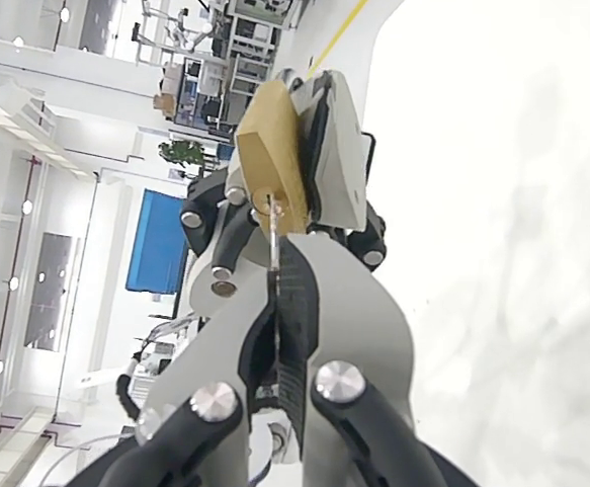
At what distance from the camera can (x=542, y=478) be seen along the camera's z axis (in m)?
0.267

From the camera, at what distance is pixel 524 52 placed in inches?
13.56

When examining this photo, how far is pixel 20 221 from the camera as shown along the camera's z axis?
6.276m

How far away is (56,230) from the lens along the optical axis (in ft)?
20.834

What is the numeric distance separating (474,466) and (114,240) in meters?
6.672

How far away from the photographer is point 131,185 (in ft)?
21.505

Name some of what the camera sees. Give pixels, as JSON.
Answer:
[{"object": "padlock", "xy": [271, 146]}, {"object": "thin silver key", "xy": [273, 242]}]

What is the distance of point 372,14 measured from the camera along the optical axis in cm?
323.4

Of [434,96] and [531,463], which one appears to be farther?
[434,96]

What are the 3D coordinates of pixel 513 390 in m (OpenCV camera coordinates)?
(0.137, 0.089, 0.301)

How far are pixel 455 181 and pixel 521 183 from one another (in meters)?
0.081

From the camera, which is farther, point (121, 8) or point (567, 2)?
point (121, 8)

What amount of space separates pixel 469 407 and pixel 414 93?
314 mm

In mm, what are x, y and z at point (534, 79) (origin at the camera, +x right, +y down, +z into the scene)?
(159, -108, 329)

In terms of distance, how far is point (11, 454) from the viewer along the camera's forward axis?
5.866 m

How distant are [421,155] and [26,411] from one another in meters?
7.305

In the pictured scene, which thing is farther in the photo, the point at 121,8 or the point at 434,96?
the point at 121,8

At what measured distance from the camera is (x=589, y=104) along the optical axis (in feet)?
0.920
